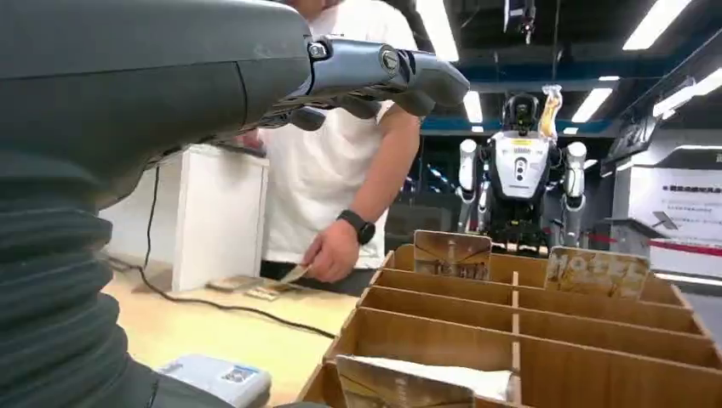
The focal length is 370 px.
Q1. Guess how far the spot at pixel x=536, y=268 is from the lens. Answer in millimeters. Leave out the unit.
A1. 269

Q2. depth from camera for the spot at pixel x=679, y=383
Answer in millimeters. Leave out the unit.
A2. 177

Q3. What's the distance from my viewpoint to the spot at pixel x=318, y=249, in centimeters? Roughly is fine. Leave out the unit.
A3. 64

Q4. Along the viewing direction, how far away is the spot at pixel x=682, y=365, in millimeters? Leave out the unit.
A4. 177

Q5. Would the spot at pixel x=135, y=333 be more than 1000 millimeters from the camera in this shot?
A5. no

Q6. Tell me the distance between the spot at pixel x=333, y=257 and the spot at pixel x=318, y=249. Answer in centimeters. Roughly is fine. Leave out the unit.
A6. 3

